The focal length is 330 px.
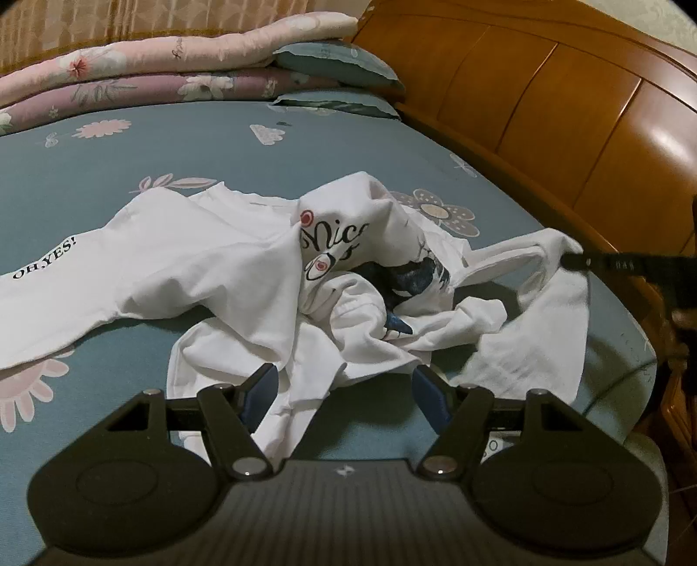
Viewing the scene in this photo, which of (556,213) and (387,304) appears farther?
(556,213)

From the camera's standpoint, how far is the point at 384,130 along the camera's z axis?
83.9 cm

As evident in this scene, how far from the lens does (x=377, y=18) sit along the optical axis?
109.7 centimetres

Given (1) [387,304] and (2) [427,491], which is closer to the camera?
(2) [427,491]

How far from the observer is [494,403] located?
0.091 meters

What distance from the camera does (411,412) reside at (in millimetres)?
233

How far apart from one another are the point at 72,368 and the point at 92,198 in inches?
10.86

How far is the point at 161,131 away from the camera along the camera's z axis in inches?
20.99

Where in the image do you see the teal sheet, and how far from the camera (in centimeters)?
(348, 148), 63.4 centimeters

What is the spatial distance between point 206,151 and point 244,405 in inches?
20.66

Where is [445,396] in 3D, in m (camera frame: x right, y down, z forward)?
(0.033, 0.033, 0.101)

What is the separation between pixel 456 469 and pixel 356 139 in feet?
2.470

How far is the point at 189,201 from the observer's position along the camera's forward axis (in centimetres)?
33.7

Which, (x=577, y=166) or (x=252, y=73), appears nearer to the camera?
(x=577, y=166)

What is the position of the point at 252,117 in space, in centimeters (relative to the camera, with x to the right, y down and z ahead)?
(-22.4, -43.2, 68.3)

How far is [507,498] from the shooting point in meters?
0.046

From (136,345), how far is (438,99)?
1.018m

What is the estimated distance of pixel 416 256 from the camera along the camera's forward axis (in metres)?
0.222
